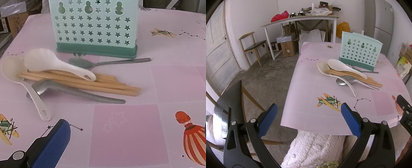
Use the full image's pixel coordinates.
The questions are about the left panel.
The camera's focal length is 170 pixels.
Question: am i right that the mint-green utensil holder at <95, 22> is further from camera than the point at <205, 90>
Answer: Yes

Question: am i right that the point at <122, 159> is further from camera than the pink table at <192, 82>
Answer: No

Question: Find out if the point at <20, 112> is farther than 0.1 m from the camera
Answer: Yes

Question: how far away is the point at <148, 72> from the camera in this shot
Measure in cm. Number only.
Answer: 29.3

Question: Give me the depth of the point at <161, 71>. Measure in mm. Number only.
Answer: 291

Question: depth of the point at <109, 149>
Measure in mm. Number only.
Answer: 191

